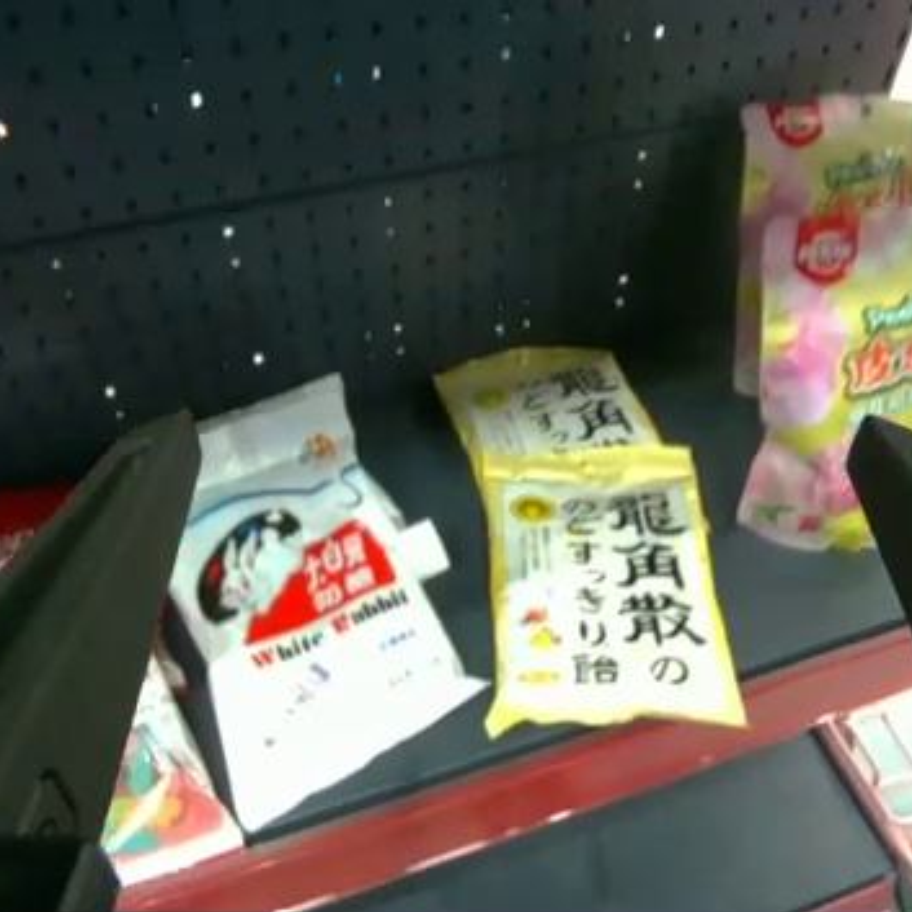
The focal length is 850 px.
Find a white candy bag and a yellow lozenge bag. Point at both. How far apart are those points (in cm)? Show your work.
White candy bag: at (339, 680), depth ≈ 42.8 cm
Yellow lozenge bag: at (613, 654), depth ≈ 44.3 cm
Gap across the image ≈ 14.1 cm
Depth gap = 44.3 − 42.8 = 1.5 cm
Distance = √(gap across the image² + depth gap²) = √(14.1² + 1.5²) = 14.2 cm
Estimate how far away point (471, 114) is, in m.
0.483
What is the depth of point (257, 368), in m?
0.556
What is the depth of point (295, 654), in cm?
43.0
